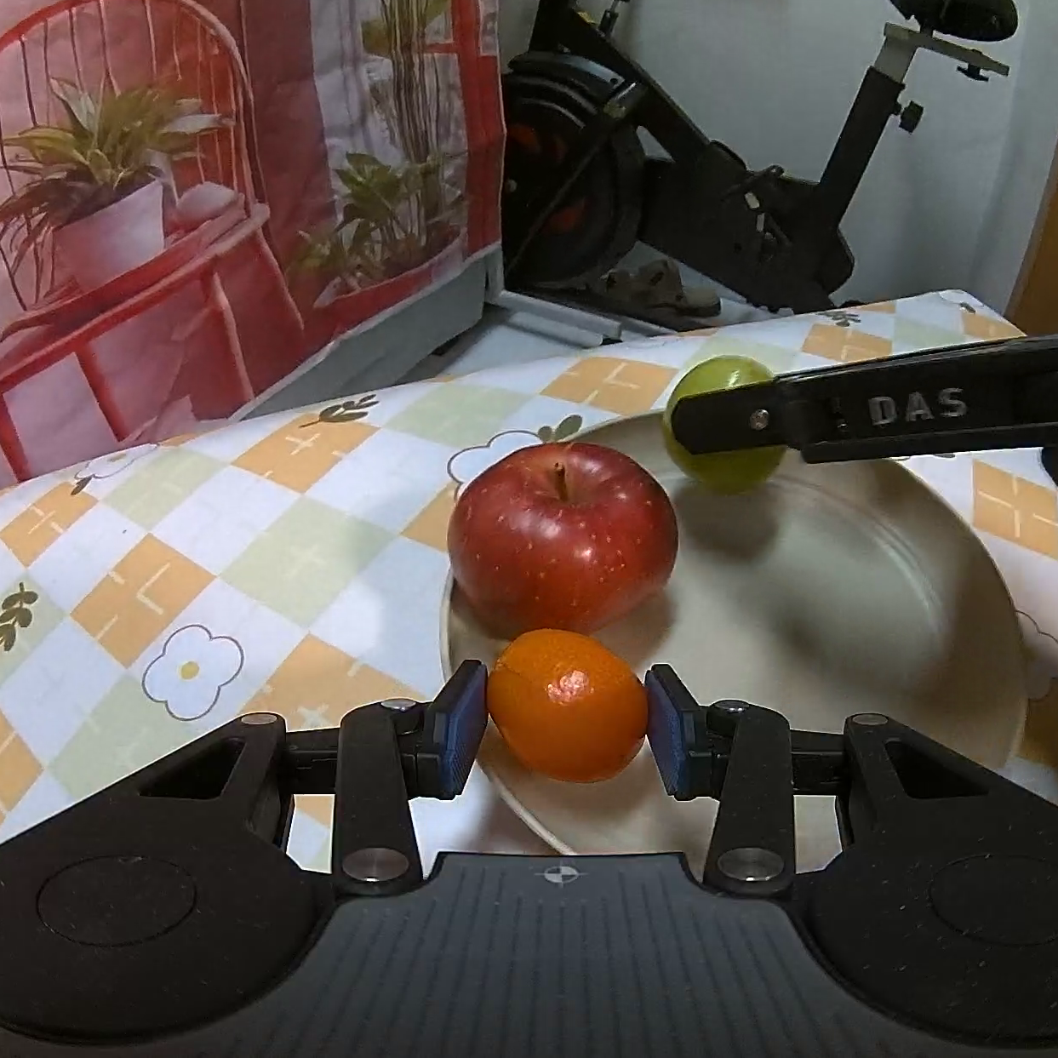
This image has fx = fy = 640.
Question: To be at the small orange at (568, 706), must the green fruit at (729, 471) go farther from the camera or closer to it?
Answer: closer

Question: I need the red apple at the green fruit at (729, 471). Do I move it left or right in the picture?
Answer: right

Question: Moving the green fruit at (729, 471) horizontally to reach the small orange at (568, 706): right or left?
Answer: left

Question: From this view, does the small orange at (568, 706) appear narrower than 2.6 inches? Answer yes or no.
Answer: yes

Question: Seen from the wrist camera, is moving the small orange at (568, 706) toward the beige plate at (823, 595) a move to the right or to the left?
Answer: right

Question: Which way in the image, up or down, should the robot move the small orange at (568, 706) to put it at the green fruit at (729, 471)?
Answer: up

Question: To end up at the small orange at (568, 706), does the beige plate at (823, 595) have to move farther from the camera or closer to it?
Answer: closer

